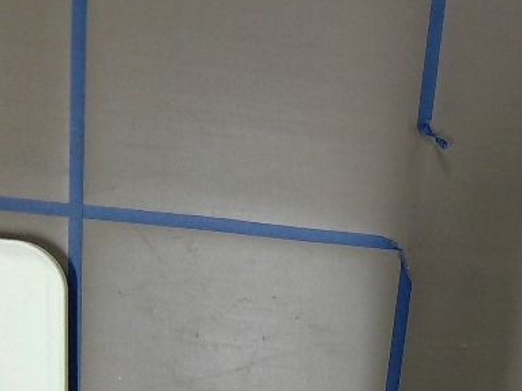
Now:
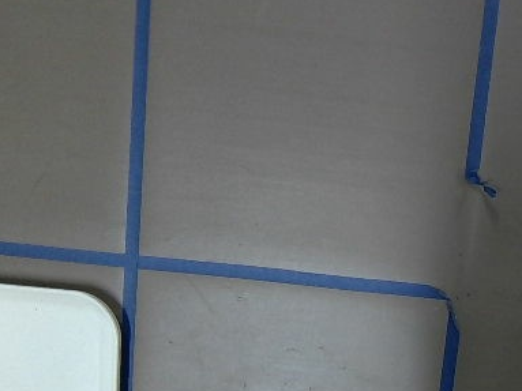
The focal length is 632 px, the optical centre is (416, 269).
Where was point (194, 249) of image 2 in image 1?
[141, 199]
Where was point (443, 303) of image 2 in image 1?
[396, 253]
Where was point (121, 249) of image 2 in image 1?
[65, 199]
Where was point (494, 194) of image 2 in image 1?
[445, 145]
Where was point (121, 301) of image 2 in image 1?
[67, 251]
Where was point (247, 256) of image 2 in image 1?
[196, 206]
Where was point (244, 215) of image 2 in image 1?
[193, 164]
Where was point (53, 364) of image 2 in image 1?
out of view
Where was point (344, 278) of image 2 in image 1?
[296, 228]
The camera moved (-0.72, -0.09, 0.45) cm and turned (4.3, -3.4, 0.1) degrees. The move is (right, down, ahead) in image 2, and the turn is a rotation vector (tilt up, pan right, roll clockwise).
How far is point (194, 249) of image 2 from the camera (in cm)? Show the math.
In image 1: (141, 199)
Lens distortion: small
With the camera's turn undone = (141, 199) rotated by (-4.3, 3.4, -0.1) degrees = (186, 248)
Shift in x = 186 - 194 = -8 px, too small to triangulate
Estimated depth ≈ 46.1 cm
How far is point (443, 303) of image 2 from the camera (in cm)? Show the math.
In image 1: (396, 253)
Lens distortion: small
With the camera's turn undone = (396, 253) rotated by (-4.3, 3.4, -0.1) degrees = (434, 300)
Shift in x = 434 - 443 = -9 px, too small to triangulate
Estimated depth ≈ 46.6 cm
